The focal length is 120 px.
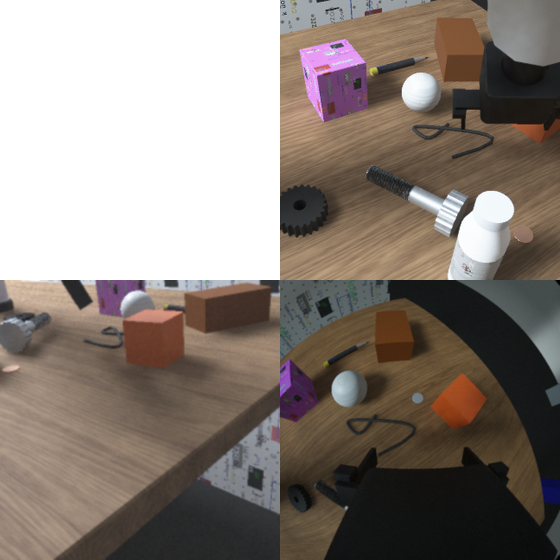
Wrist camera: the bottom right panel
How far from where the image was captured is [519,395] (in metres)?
1.210

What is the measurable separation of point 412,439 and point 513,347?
2.511 metres

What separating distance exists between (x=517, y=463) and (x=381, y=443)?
31.2 cm

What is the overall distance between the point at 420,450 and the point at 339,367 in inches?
8.76

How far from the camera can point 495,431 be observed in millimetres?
228

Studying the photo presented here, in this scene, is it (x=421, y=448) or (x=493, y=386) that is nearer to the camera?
(x=421, y=448)

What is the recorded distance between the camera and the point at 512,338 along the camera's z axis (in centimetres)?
160.5

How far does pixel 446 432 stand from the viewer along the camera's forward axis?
0.207 m

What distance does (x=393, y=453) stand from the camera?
184mm

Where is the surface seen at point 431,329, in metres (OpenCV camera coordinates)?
(0.033, -0.233, 0.259)

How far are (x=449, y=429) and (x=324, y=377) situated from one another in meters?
0.264

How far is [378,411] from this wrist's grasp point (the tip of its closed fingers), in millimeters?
110

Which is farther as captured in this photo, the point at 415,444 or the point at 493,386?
the point at 493,386

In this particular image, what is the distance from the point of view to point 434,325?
26.6cm

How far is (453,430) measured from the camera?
0.210 meters

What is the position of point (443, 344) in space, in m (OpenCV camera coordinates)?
(0.056, -0.177, 0.251)

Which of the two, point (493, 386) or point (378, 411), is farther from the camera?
point (493, 386)

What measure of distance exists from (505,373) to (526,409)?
21.15 inches

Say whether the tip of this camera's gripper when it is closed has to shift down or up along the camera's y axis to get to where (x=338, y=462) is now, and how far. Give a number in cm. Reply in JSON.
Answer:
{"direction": "down", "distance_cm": 3.2}

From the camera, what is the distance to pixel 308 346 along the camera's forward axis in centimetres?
18.9

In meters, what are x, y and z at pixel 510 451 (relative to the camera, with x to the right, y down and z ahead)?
(0.211, 0.073, 0.227)

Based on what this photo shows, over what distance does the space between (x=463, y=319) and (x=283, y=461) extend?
220.5cm

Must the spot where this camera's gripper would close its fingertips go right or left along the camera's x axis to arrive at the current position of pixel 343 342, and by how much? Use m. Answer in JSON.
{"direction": "left", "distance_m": 0.174}

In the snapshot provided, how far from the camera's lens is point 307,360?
183 mm

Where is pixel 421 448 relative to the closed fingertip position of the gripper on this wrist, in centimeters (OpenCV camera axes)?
(0.1, 0.8, 6.9)
